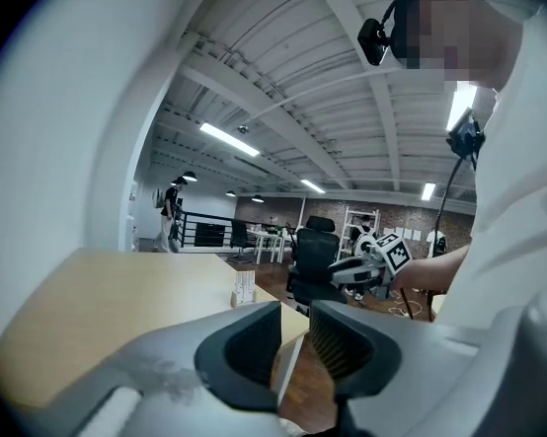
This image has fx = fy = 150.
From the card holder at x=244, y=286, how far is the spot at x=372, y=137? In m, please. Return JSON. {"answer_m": 3.27}
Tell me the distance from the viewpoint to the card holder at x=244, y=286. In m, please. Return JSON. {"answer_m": 0.59}
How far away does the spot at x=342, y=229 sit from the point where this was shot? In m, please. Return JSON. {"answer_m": 4.58}
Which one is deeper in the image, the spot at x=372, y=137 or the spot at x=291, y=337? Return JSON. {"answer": "spot at x=372, y=137"}
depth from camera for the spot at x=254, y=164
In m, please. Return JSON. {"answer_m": 4.60}
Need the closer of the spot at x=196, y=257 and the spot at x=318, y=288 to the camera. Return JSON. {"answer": "spot at x=196, y=257"}
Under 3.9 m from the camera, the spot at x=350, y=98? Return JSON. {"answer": true}
